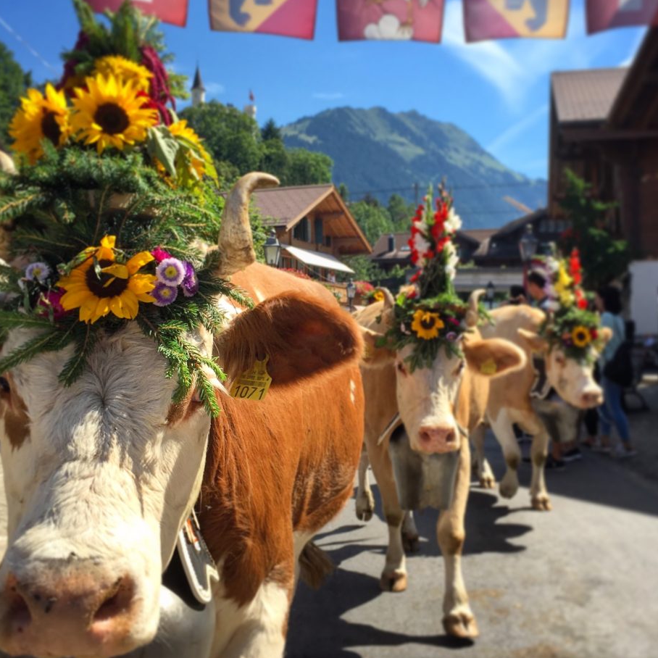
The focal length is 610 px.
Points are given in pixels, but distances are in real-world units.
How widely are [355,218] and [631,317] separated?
1937 centimetres

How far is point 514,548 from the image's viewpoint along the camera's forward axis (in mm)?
4855

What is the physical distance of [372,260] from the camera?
454cm

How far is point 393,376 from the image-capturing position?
432 cm

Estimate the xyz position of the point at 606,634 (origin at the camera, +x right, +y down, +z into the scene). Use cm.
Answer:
(155, 171, 345)

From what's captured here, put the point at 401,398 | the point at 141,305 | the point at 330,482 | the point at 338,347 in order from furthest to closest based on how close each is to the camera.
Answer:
the point at 401,398 > the point at 330,482 > the point at 338,347 > the point at 141,305

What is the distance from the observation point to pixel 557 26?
598cm

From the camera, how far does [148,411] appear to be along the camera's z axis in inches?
56.9

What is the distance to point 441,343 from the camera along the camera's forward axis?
378 cm

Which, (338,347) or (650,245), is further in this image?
(650,245)

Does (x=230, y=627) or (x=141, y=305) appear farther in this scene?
(x=230, y=627)

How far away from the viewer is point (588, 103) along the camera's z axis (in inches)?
863

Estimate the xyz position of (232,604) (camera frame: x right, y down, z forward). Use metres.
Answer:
(-0.31, 0.90, 2.00)

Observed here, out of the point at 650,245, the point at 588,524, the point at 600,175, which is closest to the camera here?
the point at 588,524

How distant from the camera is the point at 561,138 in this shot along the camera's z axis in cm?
2228

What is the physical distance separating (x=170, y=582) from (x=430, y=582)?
2.98 metres

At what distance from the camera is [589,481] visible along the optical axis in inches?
274

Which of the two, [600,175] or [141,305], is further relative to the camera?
[600,175]

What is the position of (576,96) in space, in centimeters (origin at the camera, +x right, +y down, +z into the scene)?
(932, -878, 2290)

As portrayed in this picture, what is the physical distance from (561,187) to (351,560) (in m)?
23.0

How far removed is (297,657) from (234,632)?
1452 millimetres

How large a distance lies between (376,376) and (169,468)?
3034mm

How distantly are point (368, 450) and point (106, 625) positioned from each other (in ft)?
10.9
